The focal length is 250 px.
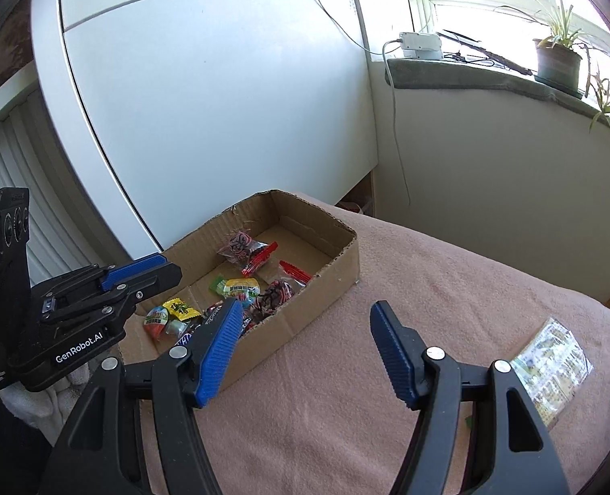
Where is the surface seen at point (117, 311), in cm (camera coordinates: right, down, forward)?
(-10.4, 3.7, 10.6)

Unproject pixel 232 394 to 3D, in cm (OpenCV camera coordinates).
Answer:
(-6.7, 13.9, 19.7)

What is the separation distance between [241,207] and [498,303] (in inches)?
13.15

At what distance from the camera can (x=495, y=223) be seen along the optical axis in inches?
20.31

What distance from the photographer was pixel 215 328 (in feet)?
0.293

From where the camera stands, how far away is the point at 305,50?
356mm

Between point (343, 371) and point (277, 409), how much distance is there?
6.8 cm

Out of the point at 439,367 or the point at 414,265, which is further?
the point at 414,265

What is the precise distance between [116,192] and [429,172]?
0.672 meters

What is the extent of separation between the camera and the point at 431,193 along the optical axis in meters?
0.611

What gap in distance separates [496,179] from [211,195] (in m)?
0.622

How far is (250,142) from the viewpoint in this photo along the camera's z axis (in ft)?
1.169

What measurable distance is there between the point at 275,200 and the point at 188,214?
0.125 metres

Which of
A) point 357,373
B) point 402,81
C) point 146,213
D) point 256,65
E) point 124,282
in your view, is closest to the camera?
point 124,282

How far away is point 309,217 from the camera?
0.294 metres

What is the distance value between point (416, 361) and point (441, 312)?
0.175 meters

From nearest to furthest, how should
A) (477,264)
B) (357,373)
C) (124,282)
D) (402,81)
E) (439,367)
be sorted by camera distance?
(439,367)
(124,282)
(357,373)
(477,264)
(402,81)

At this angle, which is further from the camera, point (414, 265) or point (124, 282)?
point (414, 265)

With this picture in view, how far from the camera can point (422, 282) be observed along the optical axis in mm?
243

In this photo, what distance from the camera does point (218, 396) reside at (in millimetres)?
196

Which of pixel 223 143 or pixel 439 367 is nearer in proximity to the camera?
pixel 439 367

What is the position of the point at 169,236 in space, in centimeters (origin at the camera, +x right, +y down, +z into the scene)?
(-18.6, -1.4, 30.5)

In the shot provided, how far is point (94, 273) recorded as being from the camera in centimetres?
13.9
